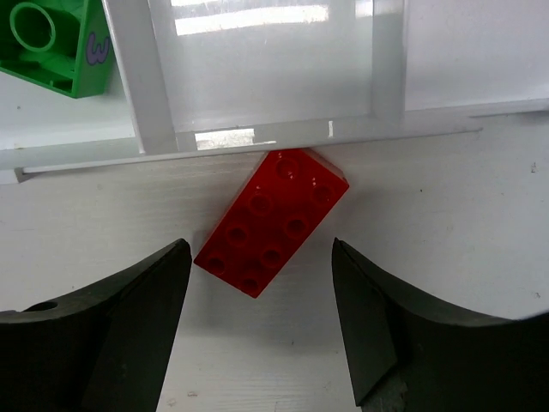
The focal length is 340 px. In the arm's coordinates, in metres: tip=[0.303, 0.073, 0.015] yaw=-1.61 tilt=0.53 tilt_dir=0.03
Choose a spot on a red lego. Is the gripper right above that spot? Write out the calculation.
Red lego: pixel (294, 188)
Going straight down, the gripper lands at: (260, 248)
Gap right in the image ≈ 0.015 m
Gap up in the image ≈ 0.033 m
Image right, in the arm's axes = (cos(yaw), sin(yaw)) = (cos(-1.61), sin(-1.61)) = (-0.039, -0.999)
Image up, in the arm's axes = (-sin(yaw), cos(yaw)) = (0.999, -0.039)
Move = gap right · image right + gap up · image up = 0.015 · (-0.039, -0.999) + 0.033 · (0.999, -0.039) = (0.032, -0.016) m
Goal = tip + move = (0.303, 0.073) + (0.032, -0.016) = (0.335, 0.057) m
Length of the move = √(0.032² + (-0.016)²) = 0.036 m
Lined up (within 0.02 m)? 0.036 ≥ 0.02, so no
